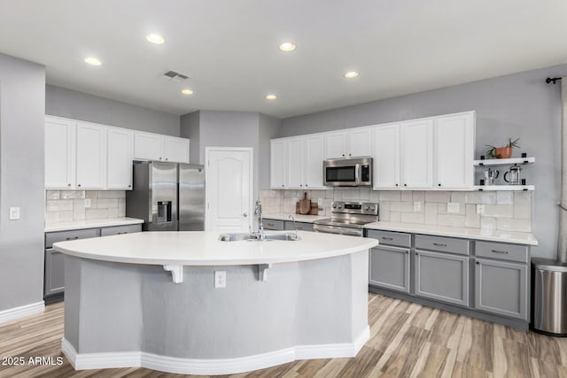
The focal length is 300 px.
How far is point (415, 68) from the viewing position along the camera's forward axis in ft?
10.8

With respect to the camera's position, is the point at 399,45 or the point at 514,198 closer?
the point at 399,45

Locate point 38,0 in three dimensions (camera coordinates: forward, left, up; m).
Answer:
(2.13, 1.74, 1.34)

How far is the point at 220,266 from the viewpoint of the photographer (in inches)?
86.5

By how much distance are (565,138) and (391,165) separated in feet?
5.72

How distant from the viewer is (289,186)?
17.0ft

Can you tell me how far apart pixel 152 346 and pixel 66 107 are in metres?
3.48

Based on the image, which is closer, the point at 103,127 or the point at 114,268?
the point at 114,268

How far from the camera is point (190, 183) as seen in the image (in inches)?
182

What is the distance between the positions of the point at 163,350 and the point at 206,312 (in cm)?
43

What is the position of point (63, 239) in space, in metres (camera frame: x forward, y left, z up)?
(3.45, 2.53, -0.58)

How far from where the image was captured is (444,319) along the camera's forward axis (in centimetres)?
317

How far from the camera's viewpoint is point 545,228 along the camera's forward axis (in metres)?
3.23

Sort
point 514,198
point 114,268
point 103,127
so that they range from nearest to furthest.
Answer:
point 114,268 < point 514,198 < point 103,127

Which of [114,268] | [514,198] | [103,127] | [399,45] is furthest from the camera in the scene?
[103,127]

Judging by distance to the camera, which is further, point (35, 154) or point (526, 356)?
point (35, 154)

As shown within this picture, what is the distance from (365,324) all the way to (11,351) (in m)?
2.99

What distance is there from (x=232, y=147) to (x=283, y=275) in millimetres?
3226

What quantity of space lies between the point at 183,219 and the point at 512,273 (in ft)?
13.3

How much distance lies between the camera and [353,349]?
2.41 metres

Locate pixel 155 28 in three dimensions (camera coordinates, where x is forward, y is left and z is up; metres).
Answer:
(2.49, 1.06, 1.33)

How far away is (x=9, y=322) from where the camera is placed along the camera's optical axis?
300 cm

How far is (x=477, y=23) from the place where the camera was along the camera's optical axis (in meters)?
2.40
